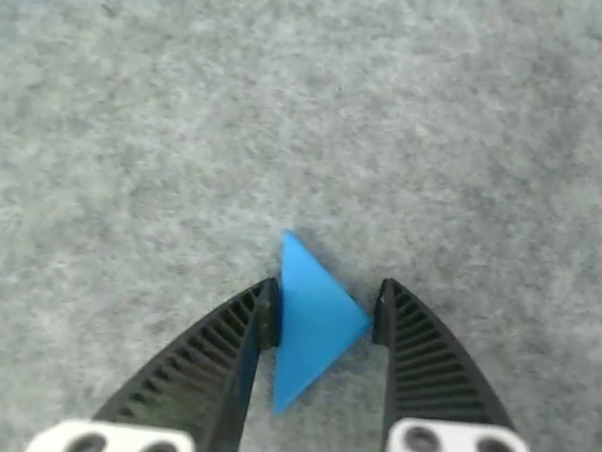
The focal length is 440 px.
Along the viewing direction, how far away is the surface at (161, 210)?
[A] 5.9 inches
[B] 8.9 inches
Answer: [A] 5.9 inches
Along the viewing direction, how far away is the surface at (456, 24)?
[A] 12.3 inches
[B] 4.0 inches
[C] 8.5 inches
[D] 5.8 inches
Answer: [D] 5.8 inches
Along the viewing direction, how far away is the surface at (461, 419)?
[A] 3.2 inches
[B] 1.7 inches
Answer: [A] 3.2 inches
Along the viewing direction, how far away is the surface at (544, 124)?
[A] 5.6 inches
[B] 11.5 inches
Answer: [A] 5.6 inches
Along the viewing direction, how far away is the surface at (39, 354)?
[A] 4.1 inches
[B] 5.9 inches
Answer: [B] 5.9 inches
